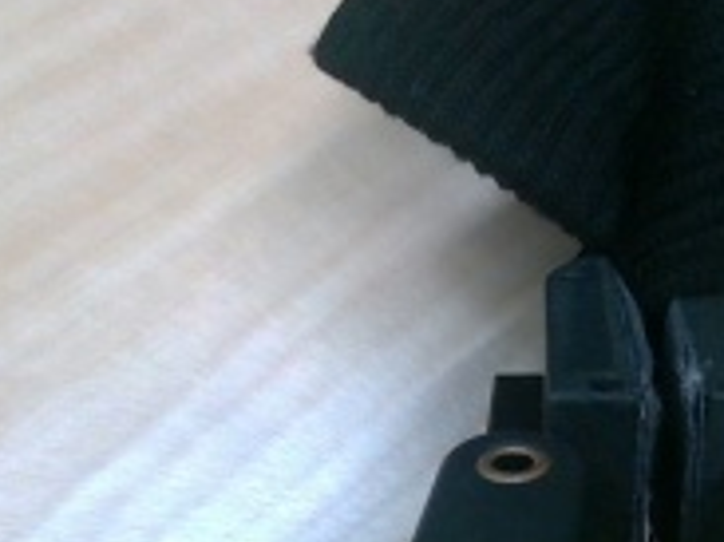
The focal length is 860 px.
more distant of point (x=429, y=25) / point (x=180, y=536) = point (x=180, y=536)
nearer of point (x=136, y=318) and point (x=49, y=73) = point (x=136, y=318)
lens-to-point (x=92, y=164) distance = 6.4 inches
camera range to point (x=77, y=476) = 5.3 inches
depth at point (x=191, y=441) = 5.2 inches
